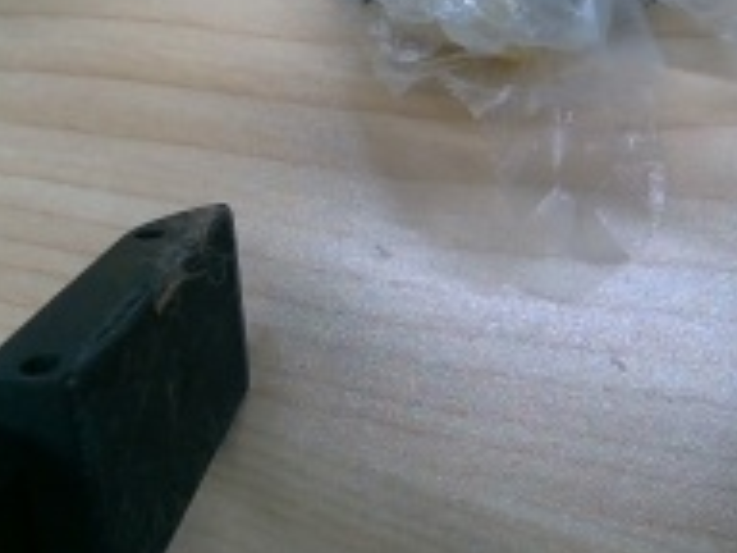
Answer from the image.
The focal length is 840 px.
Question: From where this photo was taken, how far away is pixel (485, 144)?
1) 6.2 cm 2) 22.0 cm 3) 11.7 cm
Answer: 3

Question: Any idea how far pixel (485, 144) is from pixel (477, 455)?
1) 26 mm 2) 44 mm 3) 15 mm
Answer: 2

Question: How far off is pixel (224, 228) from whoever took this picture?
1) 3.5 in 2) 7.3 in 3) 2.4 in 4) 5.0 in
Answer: 1

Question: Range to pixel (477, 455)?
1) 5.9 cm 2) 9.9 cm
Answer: 2

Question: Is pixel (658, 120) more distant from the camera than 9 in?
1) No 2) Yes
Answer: 1

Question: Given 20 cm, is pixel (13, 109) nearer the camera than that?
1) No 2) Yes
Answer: 2

